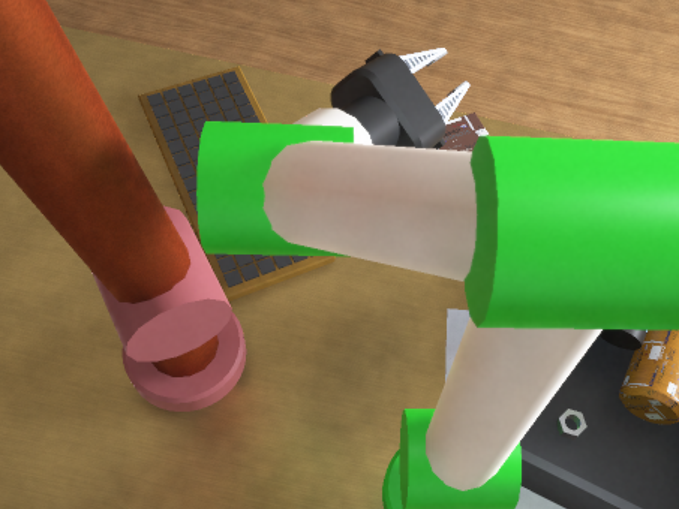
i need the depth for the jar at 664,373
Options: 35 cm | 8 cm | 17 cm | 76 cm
76 cm
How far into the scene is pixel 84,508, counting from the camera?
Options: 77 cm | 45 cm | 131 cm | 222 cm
77 cm
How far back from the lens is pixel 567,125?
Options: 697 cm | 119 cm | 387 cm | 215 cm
215 cm
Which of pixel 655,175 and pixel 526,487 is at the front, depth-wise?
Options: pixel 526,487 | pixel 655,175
pixel 655,175
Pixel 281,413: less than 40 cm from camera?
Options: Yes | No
No
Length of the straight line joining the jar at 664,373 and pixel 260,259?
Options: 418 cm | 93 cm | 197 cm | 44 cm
44 cm
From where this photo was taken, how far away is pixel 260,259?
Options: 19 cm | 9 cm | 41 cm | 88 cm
88 cm
